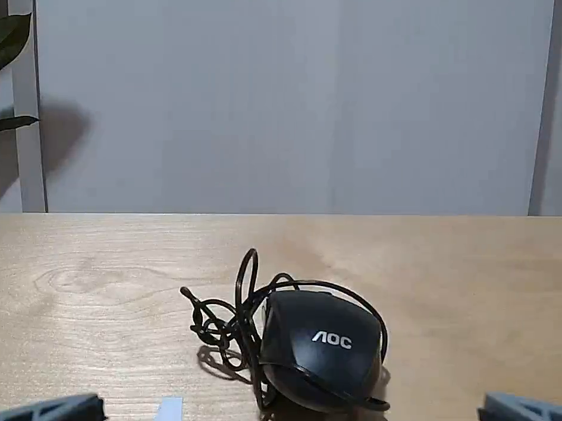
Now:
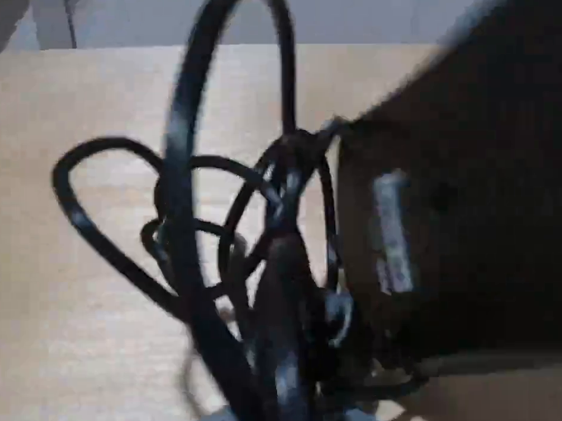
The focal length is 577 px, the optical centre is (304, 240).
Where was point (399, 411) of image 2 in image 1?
hidden
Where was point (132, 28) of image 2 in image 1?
[99, 201]
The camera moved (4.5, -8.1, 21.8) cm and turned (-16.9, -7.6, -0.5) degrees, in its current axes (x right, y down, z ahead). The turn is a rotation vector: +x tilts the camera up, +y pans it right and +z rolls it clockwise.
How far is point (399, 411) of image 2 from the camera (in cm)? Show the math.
In image 1: hidden, so can't triangulate
Estimated depth ≈ 12.4 cm
